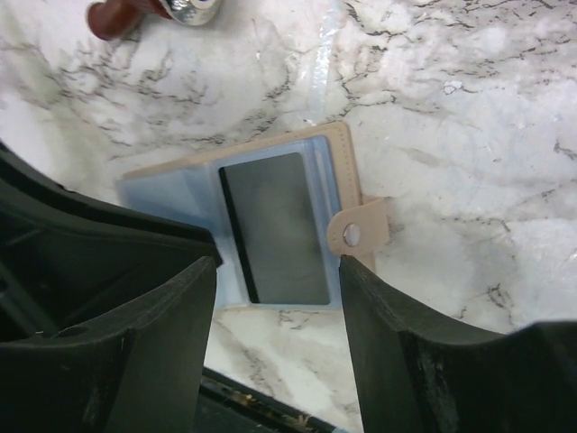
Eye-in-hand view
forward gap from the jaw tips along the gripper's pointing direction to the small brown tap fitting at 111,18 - 13.1 cm
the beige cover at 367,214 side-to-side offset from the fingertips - right: 4.3 cm
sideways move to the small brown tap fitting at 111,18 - left: 9.3 cm
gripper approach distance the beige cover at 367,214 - 2.8 cm
